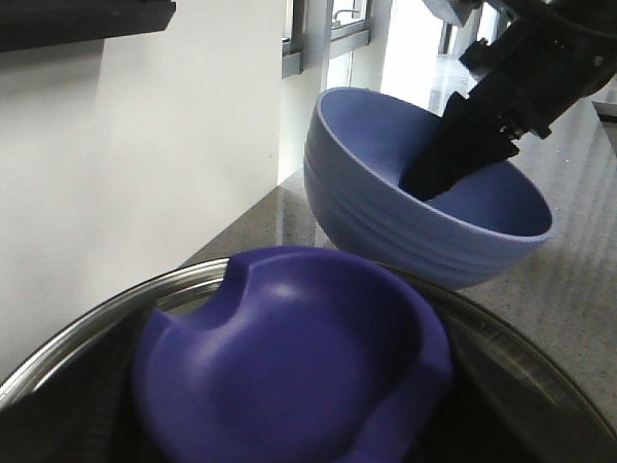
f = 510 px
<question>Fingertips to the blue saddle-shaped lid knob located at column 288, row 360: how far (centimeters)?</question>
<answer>~1.8 centimeters</answer>
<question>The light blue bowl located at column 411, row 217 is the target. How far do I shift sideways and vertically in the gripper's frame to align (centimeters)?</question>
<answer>Right by 6.2 centimeters and down by 2.4 centimeters</answer>
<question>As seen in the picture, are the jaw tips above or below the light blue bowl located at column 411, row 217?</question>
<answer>Below</answer>
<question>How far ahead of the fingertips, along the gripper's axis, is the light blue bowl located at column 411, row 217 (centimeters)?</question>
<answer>~12.7 centimeters</answer>
